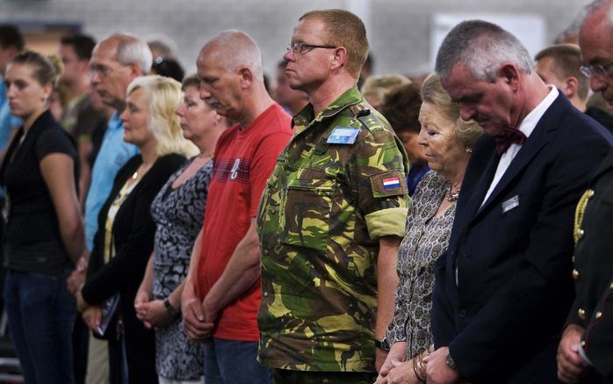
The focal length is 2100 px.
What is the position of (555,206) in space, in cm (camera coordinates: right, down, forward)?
(65, 4, 548)

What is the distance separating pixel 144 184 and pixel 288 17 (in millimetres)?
16440

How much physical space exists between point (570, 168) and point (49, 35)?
71.2ft

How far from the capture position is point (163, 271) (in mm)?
9569

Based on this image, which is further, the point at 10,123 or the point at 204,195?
the point at 10,123

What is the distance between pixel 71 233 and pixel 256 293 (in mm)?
3277

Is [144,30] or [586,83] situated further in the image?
[144,30]

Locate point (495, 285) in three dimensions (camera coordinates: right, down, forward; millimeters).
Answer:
(510, 251, 5664)

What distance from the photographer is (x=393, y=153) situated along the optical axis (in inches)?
285

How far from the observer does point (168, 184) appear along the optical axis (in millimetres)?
9700

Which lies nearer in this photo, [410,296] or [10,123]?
[410,296]

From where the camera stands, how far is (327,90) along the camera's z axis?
7561mm

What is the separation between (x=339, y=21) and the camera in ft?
25.0

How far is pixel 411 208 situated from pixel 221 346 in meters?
1.75

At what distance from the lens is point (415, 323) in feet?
21.8

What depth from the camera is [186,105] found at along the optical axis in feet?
31.9

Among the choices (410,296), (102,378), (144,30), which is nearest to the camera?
(410,296)

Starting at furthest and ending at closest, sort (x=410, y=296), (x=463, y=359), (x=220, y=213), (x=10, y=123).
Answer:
(x=10, y=123) > (x=220, y=213) > (x=410, y=296) > (x=463, y=359)

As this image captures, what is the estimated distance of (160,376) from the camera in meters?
9.59

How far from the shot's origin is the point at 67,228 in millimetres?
11532

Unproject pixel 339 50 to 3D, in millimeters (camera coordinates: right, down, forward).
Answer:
(119, -509, 7568)

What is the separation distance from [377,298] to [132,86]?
11.6ft

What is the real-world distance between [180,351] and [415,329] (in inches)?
113
